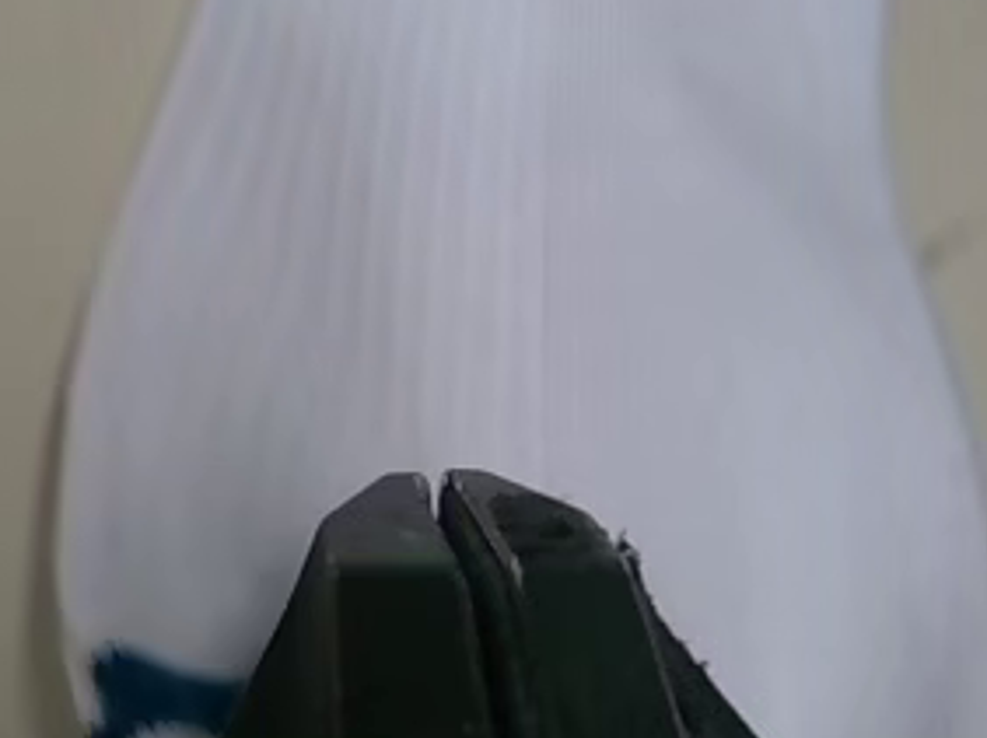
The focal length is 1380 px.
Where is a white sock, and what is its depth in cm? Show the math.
Position in the image: (512, 190)
Edge pixels: (122, 216), (926, 303)
Apparent size = √((926 - 122)² + (303 - 216)²) = 809 px
Physical size ≈ 8.2 cm
Depth = focal length · physical size / apparent size = 1380 · 8.2 / 809 = 14.0 cm
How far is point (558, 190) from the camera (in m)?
0.129
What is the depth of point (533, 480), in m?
0.112
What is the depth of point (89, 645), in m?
0.110
